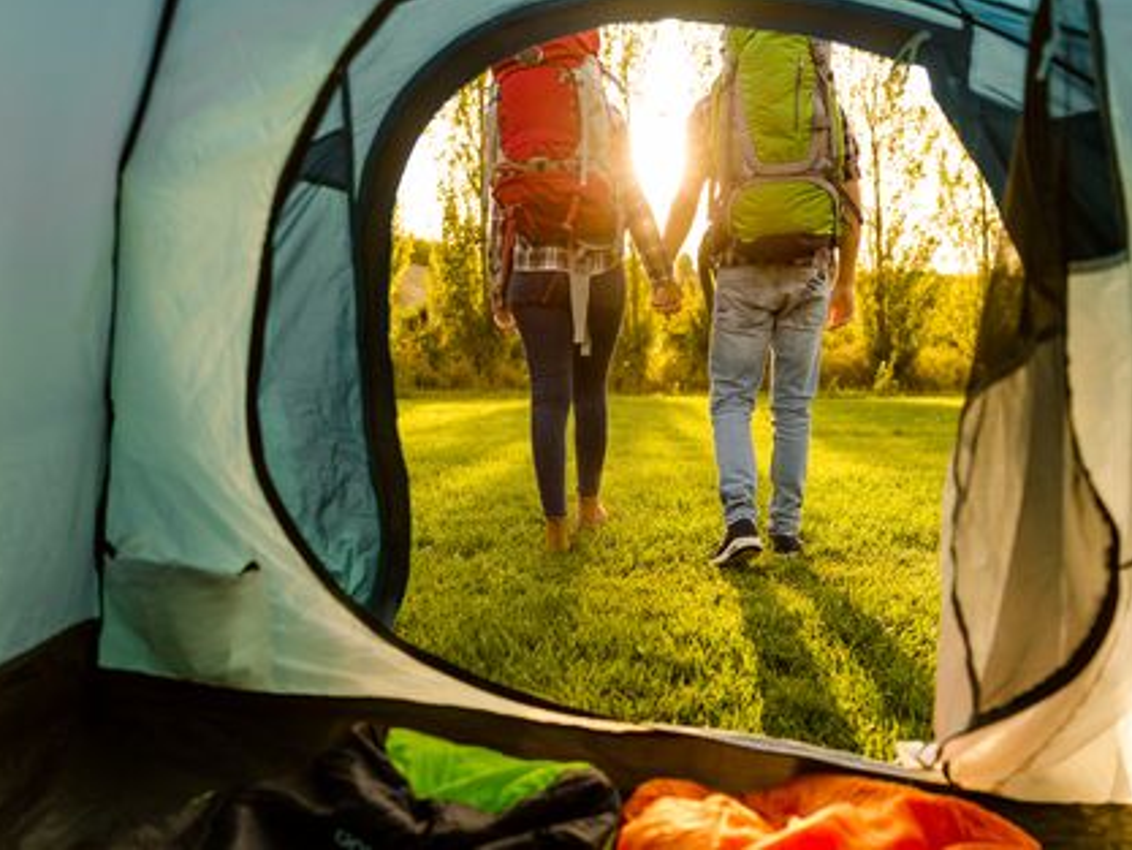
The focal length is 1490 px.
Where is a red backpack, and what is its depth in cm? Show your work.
Position in the image: (555, 145)
Endpoints: (546, 42), (563, 243)
Span in the image = √((563 − 546)² + (243 − 42)²) = 202 px
True span ≈ 66.7 cm
Distance from the camera = focal length × true span ÷ span in the image = 1490 × 66.7 ÷ 202 = 492.0 cm
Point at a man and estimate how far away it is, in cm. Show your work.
Position in the image: (769, 264)
Endpoints: (758, 552), (775, 36)
Span in the image = √((775 − 758)² + (552 − 36)²) = 516 px
True span ≈ 172.5 cm
Distance from the camera = focal length × true span ÷ span in the image = 1490 × 172.5 ÷ 516 = 498.1 cm
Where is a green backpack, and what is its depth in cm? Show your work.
Position in the image: (777, 145)
Endpoints: (772, 33), (783, 253)
Span in the image = √((783 − 772)² + (253 − 33)²) = 220 px
True span ≈ 72.8 cm
Distance from the camera = focal length × true span ÷ span in the image = 1490 × 72.8 ÷ 220 = 493.1 cm
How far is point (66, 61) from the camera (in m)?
3.342
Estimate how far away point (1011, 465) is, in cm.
304.0
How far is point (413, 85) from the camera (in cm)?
416.9
